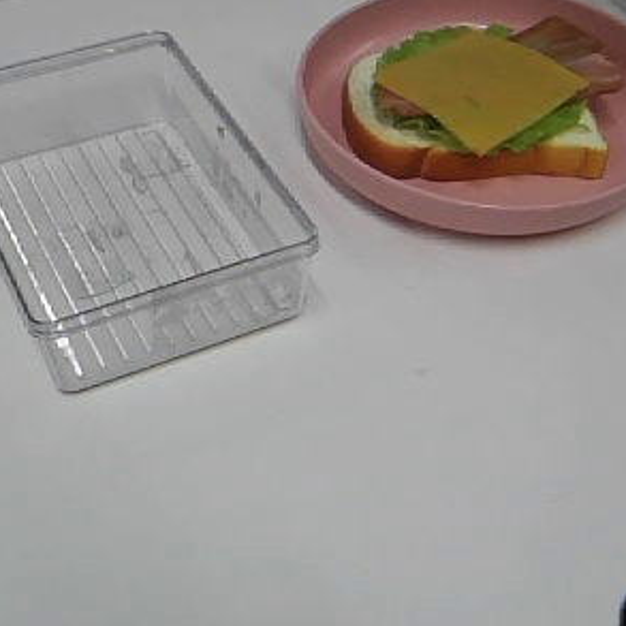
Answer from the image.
What's the actual width across the sandwich at (464, 99), in inches? Roughly is fine. 5
I want to know how far the sandwich at (464, 99) is from the camera. [inches] Roughly is fine. 22
